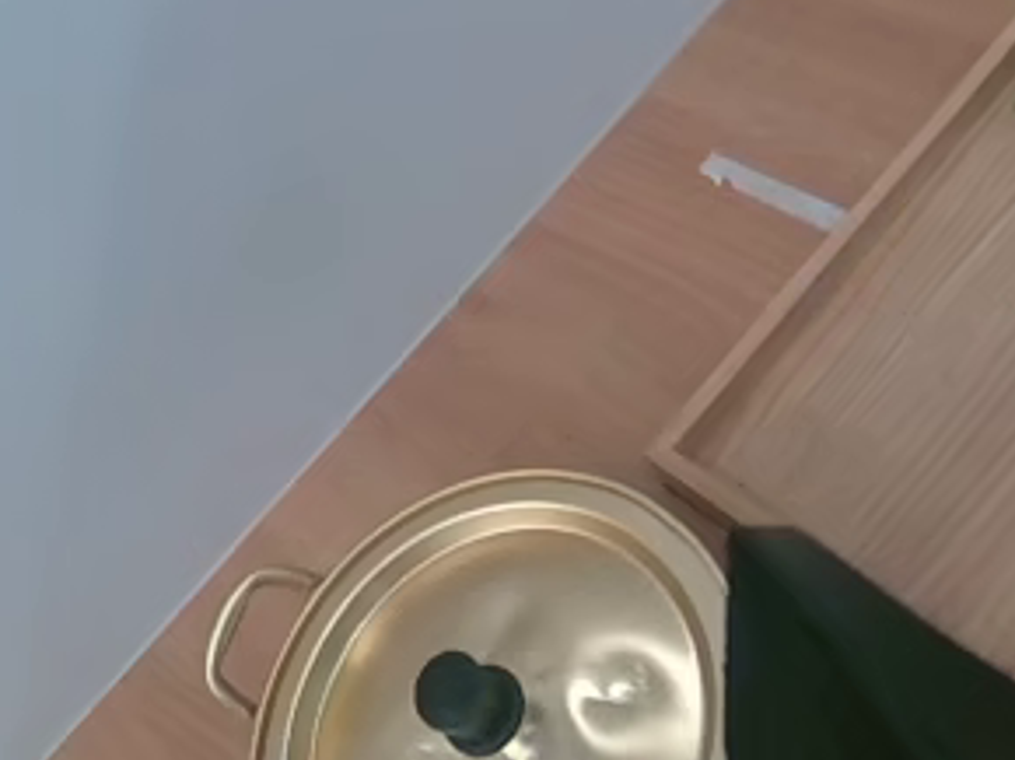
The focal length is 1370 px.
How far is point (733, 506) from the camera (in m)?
0.476
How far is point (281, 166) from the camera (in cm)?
53.6
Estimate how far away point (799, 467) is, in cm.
49.1
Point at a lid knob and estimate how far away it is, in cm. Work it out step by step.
Pixel: (470, 698)
Endpoints: (428, 663), (510, 734)
Apparent size = sqrt((510 - 428)^2 + (734 - 663)^2) = 108 px
Physical size ≈ 3.3 cm
Depth = focal length * physical size / apparent size = 1370 * 3.3 / 108 = 41.9 cm
